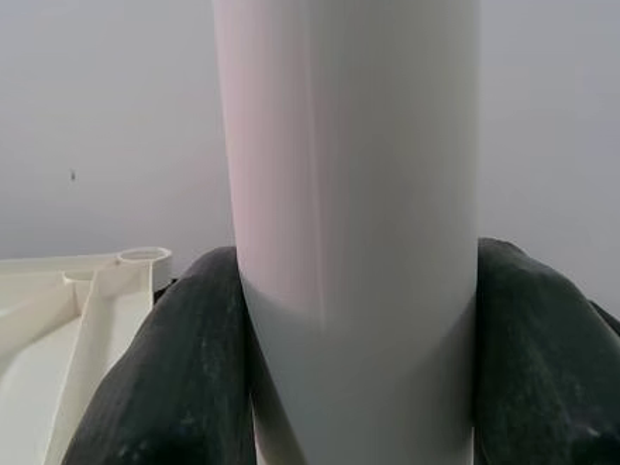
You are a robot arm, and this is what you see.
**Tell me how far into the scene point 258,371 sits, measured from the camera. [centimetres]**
~8.2 cm.

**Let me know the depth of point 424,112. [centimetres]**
~6.7 cm.

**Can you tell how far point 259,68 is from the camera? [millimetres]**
~68 mm.

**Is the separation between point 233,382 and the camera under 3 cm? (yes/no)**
No.

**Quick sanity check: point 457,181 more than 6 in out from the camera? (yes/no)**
No.

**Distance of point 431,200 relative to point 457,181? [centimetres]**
~0.5 cm.

